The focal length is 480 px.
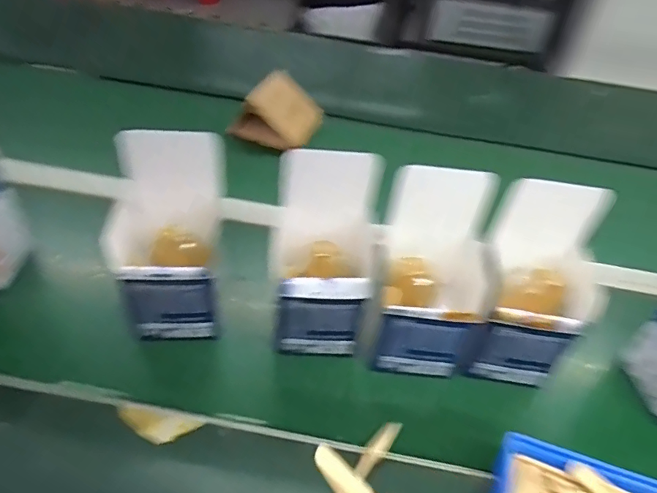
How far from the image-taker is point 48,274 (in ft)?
2.066

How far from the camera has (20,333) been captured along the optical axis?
64.8 cm

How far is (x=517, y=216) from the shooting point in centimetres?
42.0

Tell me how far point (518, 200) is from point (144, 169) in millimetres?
333

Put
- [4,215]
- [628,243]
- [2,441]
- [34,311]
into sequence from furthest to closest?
1. [628,243]
2. [34,311]
3. [4,215]
4. [2,441]

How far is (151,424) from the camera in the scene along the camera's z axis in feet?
1.313

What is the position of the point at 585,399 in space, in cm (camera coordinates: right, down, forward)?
(27.6, 16.4, 51.1)

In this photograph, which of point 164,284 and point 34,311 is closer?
point 164,284

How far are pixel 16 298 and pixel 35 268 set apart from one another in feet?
0.160

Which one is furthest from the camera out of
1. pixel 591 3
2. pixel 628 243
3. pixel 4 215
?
pixel 591 3

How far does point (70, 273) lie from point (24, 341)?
11.6 centimetres

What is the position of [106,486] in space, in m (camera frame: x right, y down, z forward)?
(-0.174, 0.189, 0.374)

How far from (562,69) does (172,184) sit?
2.138m

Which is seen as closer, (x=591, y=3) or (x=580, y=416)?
(x=580, y=416)

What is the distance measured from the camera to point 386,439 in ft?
1.315

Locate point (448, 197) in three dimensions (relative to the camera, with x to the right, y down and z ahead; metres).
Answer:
(0.106, -0.043, 0.418)

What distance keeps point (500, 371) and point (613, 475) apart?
0.118m

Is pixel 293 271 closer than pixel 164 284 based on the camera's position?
No

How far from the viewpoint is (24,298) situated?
623 millimetres

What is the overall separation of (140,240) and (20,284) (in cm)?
26.0

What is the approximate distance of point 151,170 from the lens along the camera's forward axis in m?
0.432

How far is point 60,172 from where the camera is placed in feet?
2.274

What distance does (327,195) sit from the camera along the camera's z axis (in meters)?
0.434
